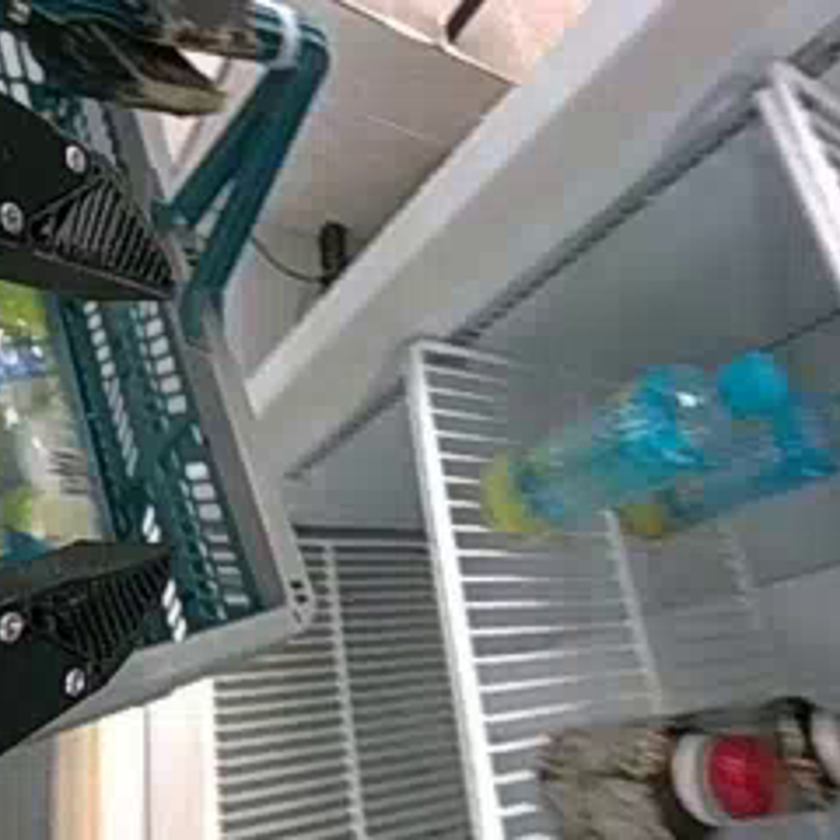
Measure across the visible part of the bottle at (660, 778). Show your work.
Physical span ≈ 13.1 cm
Endpoints: (540, 778), (778, 778)
Span in the image = 778 − 540 = 238 px
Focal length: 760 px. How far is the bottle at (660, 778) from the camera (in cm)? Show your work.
Depth = focal length × physical span ÷ span in the image = 760 × 13.1 ÷ 238 = 41.8 cm
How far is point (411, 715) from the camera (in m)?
0.965
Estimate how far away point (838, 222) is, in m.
0.309
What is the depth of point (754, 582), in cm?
67.6
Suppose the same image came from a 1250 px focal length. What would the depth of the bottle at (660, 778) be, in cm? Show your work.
Depth = focal length × physical span ÷ span in the image = 1250 × 13.1 ÷ 238 = 68.8 cm
